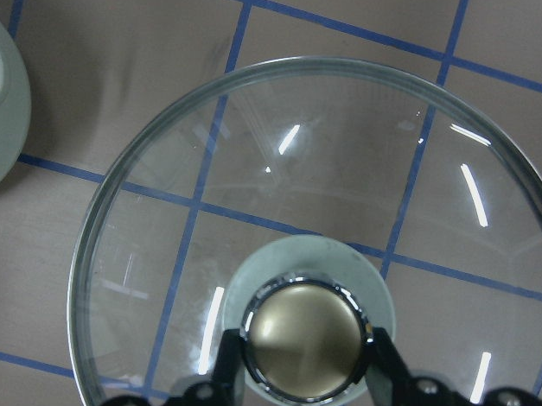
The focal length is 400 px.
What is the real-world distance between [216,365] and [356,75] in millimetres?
151

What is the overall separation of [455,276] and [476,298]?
0.038 m

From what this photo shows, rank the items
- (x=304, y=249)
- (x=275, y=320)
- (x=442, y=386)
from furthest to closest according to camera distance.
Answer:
(x=304, y=249)
(x=275, y=320)
(x=442, y=386)

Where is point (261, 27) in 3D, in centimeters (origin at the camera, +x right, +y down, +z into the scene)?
(-1.1, -19.7, 44.6)

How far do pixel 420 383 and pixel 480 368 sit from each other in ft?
1.526

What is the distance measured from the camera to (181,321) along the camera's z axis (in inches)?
16.32

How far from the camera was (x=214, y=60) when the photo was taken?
0.448 meters

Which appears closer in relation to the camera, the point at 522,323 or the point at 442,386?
the point at 442,386

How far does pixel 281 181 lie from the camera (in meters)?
0.422

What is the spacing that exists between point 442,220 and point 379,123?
150 mm

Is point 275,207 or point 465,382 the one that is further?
point 465,382

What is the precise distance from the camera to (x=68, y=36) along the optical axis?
17.42 inches

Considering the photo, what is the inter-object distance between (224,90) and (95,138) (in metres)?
0.304

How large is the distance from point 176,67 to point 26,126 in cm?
17.3

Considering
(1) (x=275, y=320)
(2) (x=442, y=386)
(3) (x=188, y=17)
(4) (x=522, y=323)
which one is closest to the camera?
(2) (x=442, y=386)

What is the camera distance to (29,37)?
0.441 metres

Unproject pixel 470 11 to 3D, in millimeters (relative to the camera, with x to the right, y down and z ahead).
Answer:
(228, -219, 449)

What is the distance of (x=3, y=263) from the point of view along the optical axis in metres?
0.467

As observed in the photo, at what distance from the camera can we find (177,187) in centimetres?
40.2

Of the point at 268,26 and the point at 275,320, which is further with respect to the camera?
the point at 268,26

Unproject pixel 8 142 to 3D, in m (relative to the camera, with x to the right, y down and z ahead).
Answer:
(-0.270, -0.063, 0.412)

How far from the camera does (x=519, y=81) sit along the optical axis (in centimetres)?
45.8

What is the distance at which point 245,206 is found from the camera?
43.4 centimetres
